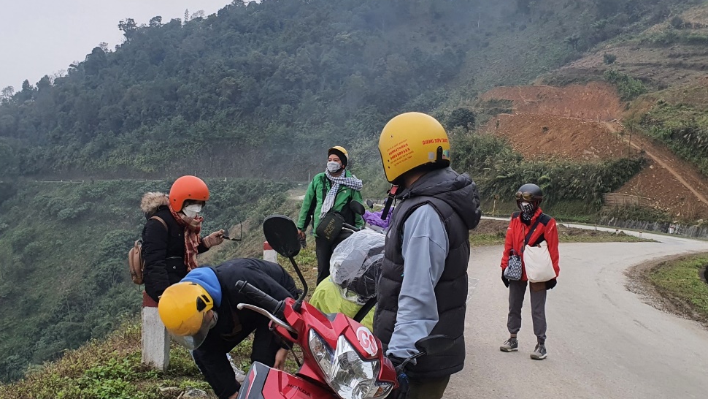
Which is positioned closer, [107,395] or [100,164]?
[107,395]

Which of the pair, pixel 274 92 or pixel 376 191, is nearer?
pixel 376 191

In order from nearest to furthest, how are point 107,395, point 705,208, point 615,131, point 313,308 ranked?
1. point 313,308
2. point 107,395
3. point 705,208
4. point 615,131

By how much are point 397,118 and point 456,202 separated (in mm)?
455

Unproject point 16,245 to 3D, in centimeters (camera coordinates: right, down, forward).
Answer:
(-2627, 366, 4361)

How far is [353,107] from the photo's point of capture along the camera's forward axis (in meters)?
64.8

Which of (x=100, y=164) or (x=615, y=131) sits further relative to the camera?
(x=100, y=164)

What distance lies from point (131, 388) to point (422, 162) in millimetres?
3105

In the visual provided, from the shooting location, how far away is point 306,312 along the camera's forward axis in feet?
6.40

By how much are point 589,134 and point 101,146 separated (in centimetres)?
5224

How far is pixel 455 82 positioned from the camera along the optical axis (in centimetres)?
7372

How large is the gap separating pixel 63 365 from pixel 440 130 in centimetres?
449

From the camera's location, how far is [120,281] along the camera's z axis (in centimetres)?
3383

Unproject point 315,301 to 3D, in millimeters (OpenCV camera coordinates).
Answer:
(-239, 644, 3452)

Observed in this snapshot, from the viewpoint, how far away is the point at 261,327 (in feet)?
10.5

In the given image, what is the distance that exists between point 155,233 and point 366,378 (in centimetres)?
270

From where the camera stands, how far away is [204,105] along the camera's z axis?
2552 inches

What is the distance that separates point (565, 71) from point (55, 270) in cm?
4747

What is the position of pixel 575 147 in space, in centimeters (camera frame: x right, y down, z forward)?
(1344, -310, 3308)

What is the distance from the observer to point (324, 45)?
7693cm

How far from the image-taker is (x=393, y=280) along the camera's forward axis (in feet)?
8.02

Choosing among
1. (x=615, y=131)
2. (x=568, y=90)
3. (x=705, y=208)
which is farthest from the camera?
(x=568, y=90)

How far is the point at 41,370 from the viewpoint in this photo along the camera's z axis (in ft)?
18.0
